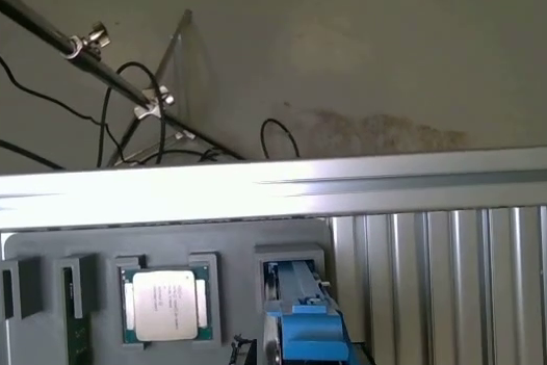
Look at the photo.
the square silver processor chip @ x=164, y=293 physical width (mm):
37
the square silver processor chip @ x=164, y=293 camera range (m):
0.245
